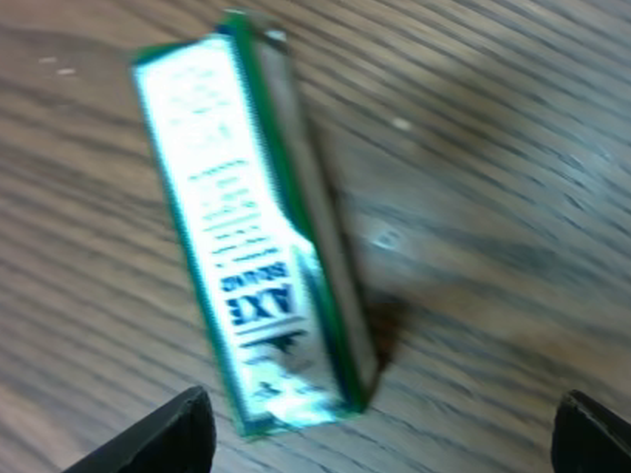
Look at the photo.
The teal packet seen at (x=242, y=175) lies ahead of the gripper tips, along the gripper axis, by 3.1 cm.
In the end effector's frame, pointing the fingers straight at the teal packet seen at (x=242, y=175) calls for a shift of 3.0 cm left and 3.8 cm up.
